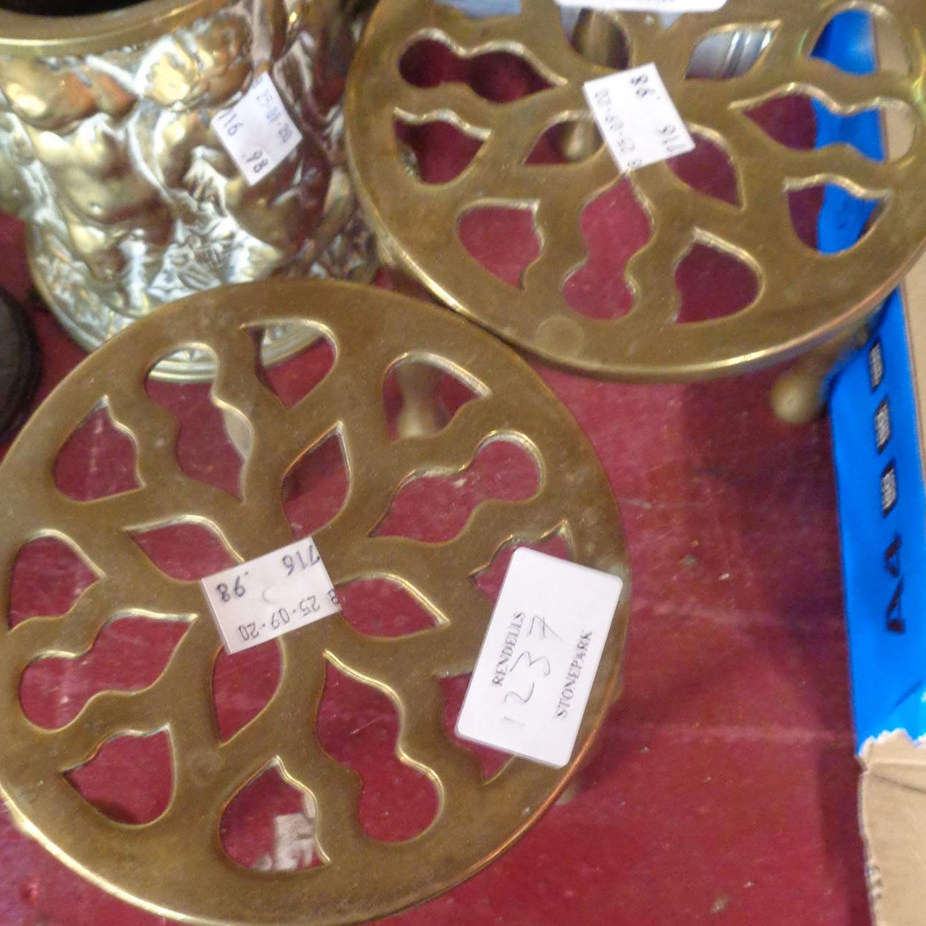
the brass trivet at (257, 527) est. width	0.157 meters
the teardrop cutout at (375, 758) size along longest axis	0.057 meters
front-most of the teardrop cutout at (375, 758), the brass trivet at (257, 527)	The brass trivet
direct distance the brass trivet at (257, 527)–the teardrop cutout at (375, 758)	0.121 meters
